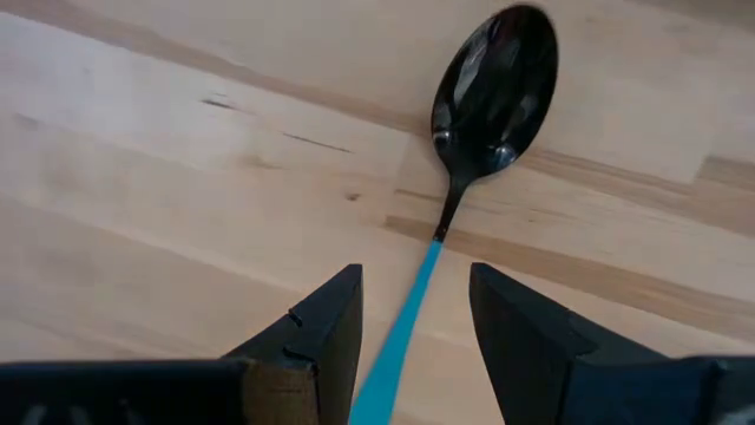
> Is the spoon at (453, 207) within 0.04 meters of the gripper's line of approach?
yes
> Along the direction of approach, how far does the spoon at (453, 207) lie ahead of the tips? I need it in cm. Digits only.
6.1
